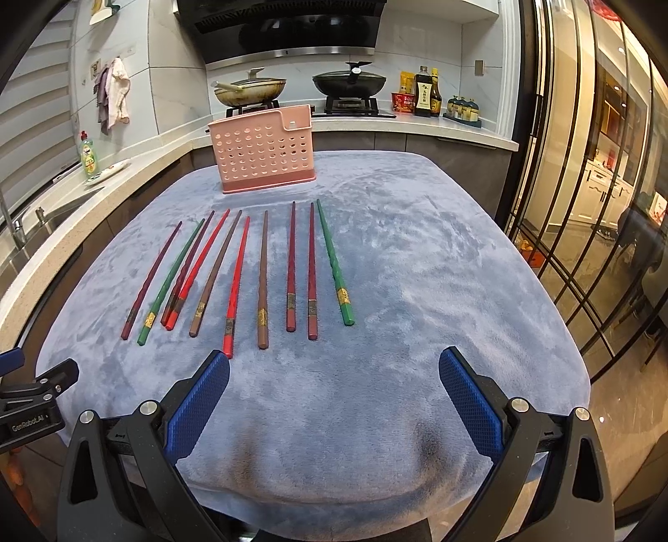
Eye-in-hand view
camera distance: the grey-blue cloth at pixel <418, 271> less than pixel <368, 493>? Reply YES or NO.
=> NO
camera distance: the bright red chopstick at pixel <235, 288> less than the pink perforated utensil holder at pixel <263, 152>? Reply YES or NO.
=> YES
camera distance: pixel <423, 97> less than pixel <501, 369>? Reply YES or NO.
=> NO
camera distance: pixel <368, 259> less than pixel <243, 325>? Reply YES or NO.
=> NO
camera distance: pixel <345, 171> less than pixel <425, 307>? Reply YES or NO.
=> NO
